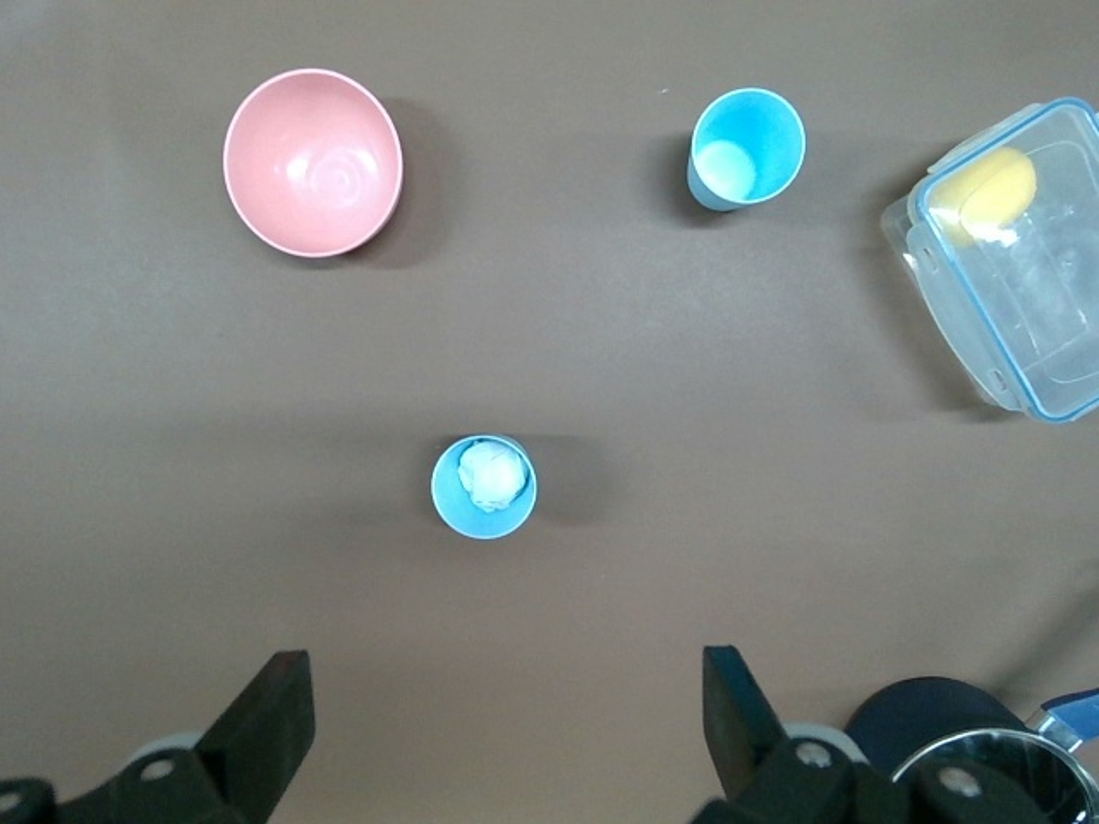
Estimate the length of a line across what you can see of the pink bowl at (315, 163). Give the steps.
Actual size ≈ 13.3 cm
Opposite edges: (313, 69), (313, 256)
Size in the image = 256 - 69 = 187 px
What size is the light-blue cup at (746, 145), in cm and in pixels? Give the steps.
Actual size ≈ 8.7 cm
Opposite edges: (746, 90), (746, 205)
Size in the image = 205 - 90 = 115 px
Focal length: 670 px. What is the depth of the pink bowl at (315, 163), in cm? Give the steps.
Distance = focal length · actual size / size in the image = 670 · 13.3 / 187 = 47.7 cm
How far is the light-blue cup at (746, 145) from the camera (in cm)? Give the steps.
Distance = focal length · actual size / size in the image = 670 · 8.7 / 115 = 50.7 cm
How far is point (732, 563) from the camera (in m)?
0.560
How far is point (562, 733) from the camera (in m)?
0.584
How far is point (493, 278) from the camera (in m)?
0.539
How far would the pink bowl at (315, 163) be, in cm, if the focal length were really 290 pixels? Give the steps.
Distance = focal length · actual size / size in the image = 290 · 13.3 / 187 = 20.6 cm
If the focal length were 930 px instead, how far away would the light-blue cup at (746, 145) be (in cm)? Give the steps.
Distance = focal length · actual size / size in the image = 930 · 8.7 / 115 = 70.4 cm
